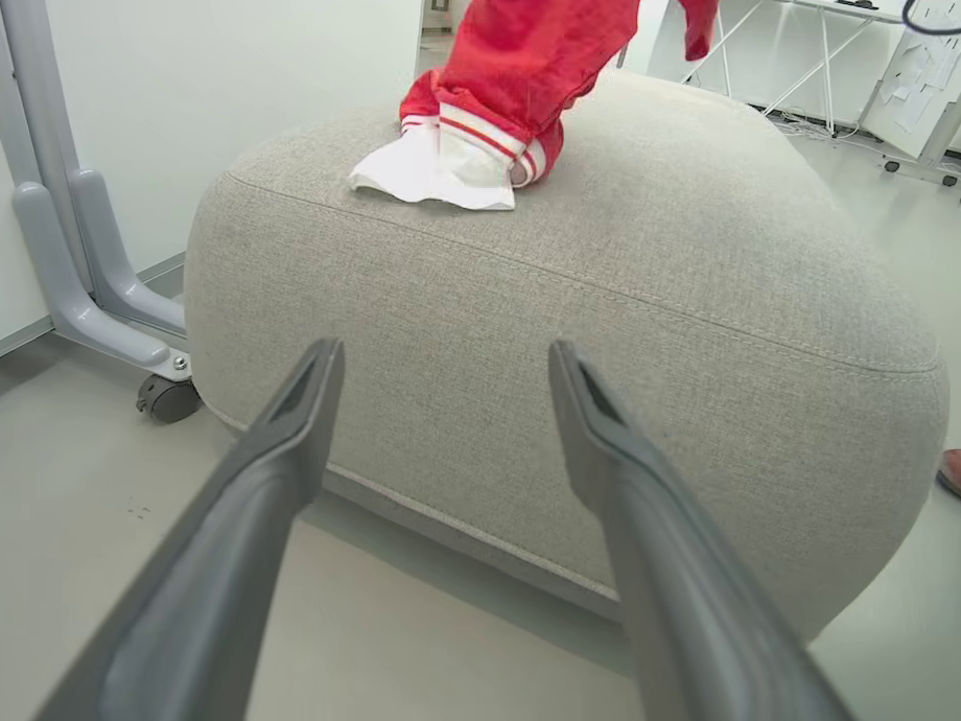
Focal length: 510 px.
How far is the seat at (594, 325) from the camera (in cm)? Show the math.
Physical size ≈ 49.5 cm
Opposite edges: (232, 166), (932, 474)
Apparent size = sqrt((932 - 232)^2 + (474 - 166)^2) = 765 px
Distance from the camera = focal length * physical size / apparent size = 510 * 49.5 / 765 = 33.0 cm
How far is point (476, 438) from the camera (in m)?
0.340
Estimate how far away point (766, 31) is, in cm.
277.0
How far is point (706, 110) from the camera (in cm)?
63.6
